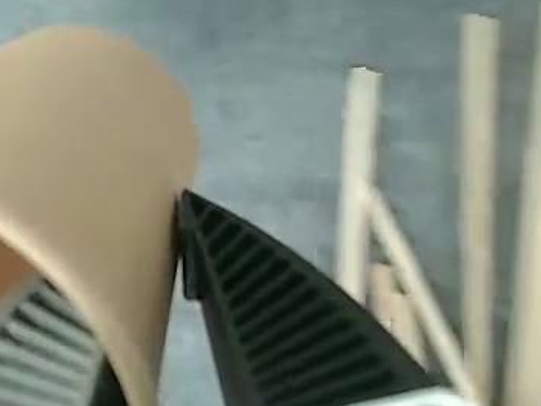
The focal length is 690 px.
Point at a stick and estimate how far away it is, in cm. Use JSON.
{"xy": [480, 31], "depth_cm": 24.3}
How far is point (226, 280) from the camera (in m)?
0.110
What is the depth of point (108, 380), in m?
0.094
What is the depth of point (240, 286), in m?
0.109
